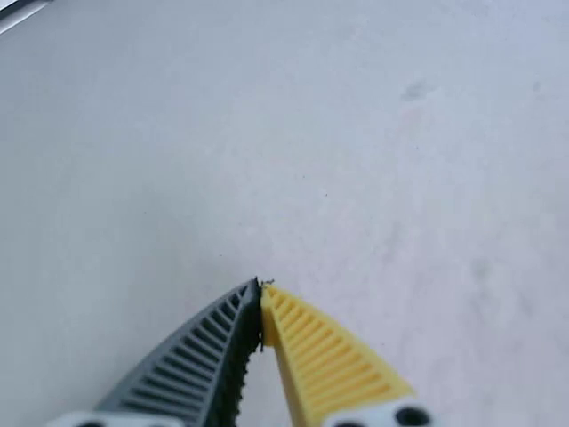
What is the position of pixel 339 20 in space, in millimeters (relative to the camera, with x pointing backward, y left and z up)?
(-309, -41, 151)

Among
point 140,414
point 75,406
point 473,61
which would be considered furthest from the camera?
point 473,61

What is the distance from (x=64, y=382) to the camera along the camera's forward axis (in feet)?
0.61

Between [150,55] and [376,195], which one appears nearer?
[376,195]

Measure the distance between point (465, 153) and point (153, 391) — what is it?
0.20 m

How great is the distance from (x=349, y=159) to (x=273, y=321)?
14.2 cm

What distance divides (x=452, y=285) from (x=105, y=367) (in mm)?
164

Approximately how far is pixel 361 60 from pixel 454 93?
0.07 meters

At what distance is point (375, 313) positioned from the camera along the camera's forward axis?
182 millimetres

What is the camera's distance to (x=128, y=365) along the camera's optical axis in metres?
0.19

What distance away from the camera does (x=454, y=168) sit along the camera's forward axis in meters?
0.22

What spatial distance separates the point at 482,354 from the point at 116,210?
0.20 meters

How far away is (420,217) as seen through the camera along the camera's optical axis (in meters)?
0.21

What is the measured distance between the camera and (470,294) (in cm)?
18.1

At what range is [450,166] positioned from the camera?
0.723 feet

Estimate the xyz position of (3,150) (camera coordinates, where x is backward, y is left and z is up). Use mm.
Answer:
(-279, 197, 46)

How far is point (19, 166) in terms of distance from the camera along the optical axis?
0.881 ft

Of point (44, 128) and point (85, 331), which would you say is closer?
point (85, 331)

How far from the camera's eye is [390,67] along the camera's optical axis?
271 millimetres

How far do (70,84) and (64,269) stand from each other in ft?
0.55

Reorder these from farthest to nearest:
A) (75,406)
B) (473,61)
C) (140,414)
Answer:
(473,61)
(75,406)
(140,414)

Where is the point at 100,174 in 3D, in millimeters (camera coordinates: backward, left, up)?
(-254, 117, 26)
